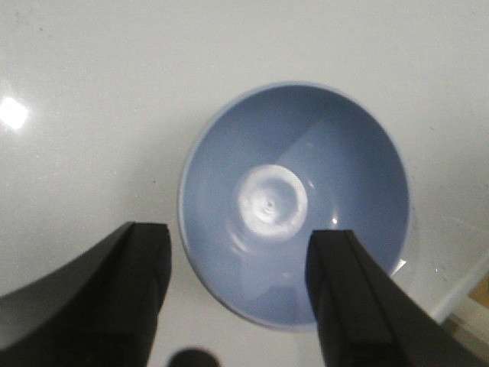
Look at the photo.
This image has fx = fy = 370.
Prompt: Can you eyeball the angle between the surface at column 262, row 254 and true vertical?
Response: 34°.

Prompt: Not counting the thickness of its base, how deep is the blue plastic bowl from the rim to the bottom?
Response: 7.0 centimeters.

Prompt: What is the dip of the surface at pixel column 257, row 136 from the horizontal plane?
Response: 49°.

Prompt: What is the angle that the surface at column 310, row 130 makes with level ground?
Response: 58°.

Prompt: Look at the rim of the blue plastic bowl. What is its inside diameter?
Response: 12.5 centimeters.

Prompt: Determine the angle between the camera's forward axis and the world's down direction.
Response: 8°.

